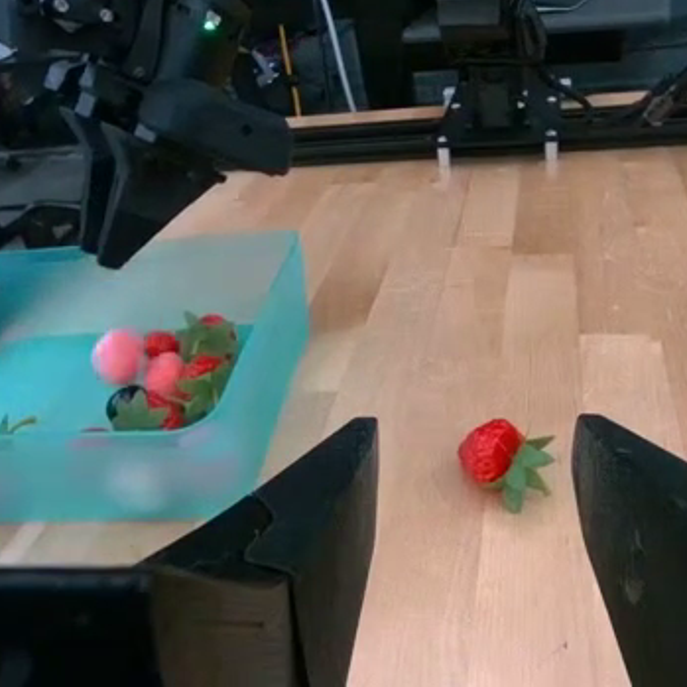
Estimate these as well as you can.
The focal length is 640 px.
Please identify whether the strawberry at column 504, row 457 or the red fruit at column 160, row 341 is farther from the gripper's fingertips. The red fruit
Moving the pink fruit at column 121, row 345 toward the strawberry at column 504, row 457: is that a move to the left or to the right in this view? Right
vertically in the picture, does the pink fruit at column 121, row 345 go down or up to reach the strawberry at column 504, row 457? Down
